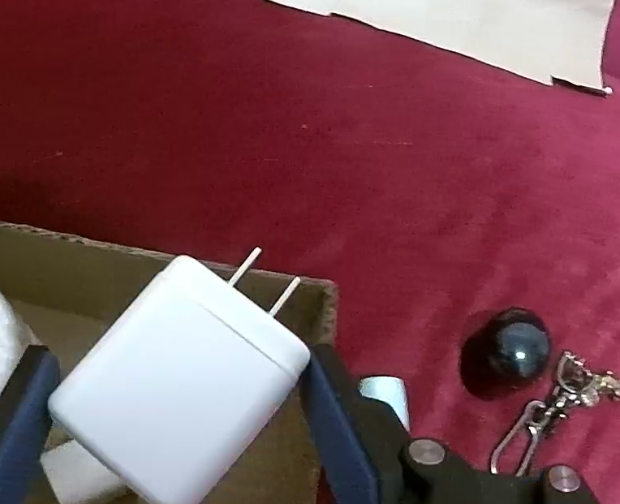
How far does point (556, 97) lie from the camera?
35.2 cm

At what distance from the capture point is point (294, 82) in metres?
0.314

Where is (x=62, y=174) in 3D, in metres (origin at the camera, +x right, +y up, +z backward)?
(-0.137, 0.044, -0.252)

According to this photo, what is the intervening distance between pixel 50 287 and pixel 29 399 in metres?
0.127

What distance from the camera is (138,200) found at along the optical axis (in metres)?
0.252

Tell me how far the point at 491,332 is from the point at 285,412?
9.8cm

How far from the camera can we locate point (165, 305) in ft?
0.348

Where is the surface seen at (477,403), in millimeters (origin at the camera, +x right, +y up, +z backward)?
(85, -73, -229)

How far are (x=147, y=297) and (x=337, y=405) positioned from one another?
4.8cm

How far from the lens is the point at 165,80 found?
0.300 metres

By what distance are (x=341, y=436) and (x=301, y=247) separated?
0.557 ft

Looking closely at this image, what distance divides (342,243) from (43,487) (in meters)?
0.184

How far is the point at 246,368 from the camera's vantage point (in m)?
0.105

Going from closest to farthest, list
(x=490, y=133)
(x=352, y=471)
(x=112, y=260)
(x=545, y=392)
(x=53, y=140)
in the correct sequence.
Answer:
1. (x=352, y=471)
2. (x=112, y=260)
3. (x=545, y=392)
4. (x=53, y=140)
5. (x=490, y=133)

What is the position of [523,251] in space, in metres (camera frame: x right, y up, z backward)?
(0.127, -0.001, -0.275)

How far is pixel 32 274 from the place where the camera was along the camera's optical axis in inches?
7.29

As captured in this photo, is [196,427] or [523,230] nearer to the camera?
[196,427]

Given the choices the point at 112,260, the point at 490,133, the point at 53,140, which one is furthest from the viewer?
the point at 490,133

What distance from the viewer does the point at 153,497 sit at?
94 mm

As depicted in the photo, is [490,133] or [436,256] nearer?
[436,256]

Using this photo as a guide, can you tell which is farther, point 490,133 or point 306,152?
point 490,133

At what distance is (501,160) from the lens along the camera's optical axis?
1.004 ft

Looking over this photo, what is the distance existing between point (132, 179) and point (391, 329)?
0.158m
